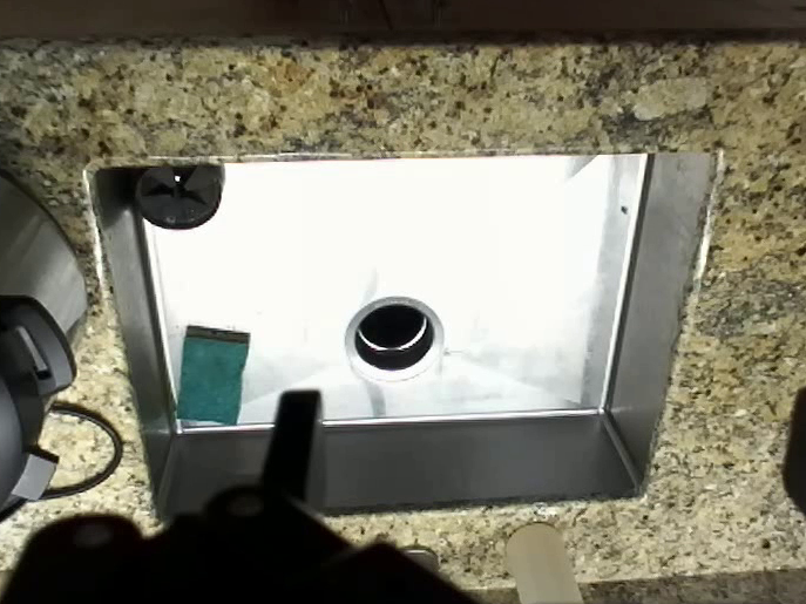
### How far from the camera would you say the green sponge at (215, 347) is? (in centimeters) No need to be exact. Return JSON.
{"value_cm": 91}

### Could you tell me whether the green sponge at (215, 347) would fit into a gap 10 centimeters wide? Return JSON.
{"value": true}

